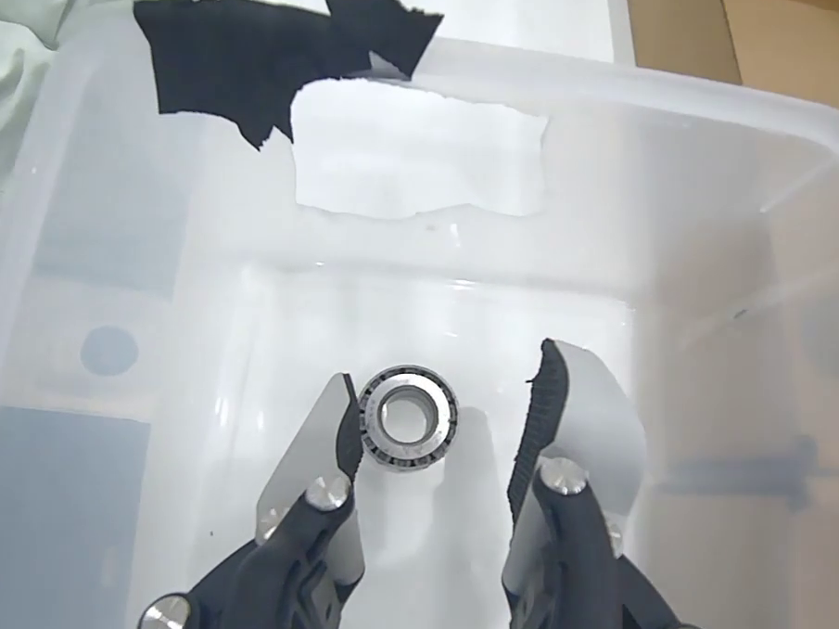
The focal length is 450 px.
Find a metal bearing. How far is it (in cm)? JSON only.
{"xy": [418, 391], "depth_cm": 16.5}
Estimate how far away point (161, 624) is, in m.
0.070
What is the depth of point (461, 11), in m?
0.223
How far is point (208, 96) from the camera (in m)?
0.108
